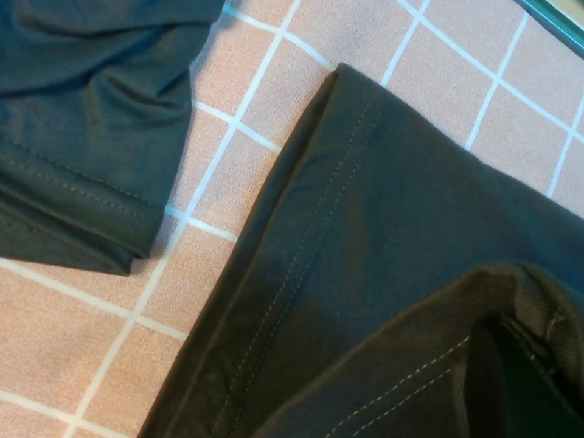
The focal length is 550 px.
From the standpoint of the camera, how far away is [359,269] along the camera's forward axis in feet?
0.713

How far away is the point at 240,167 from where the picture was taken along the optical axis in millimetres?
208

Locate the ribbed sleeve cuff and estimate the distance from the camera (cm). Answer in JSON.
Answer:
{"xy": [558, 317], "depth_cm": 9.3}

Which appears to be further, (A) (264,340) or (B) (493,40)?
(B) (493,40)

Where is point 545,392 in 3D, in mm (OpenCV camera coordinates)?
(41, 28, 88)

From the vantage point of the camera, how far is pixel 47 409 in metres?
0.182

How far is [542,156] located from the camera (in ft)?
0.823

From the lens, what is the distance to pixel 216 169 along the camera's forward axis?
0.668 feet

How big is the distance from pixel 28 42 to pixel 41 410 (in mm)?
120

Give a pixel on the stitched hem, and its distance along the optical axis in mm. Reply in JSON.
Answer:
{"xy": [326, 200], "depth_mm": 214}

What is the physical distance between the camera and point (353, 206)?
0.714 feet

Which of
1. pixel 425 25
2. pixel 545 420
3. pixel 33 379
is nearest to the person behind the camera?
pixel 545 420

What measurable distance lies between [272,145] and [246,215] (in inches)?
1.15

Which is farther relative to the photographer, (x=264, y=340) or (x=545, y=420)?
(x=264, y=340)

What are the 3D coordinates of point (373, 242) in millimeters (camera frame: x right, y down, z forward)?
(33, 9, 220)

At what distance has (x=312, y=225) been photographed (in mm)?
212

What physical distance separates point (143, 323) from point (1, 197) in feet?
0.199

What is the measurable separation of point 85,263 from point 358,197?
0.103 meters

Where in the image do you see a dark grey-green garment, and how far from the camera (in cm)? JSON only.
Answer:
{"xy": [45, 120], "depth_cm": 18.5}

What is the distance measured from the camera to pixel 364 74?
0.225 meters
